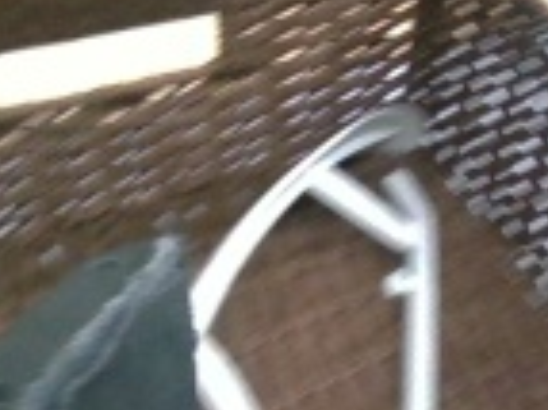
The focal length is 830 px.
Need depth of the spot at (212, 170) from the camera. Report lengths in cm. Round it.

37 cm

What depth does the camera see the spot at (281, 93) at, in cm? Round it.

36 cm

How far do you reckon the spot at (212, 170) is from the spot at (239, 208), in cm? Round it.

2 cm

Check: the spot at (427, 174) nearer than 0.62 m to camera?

Yes

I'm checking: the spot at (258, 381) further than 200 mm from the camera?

Yes

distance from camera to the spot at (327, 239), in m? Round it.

0.36 m

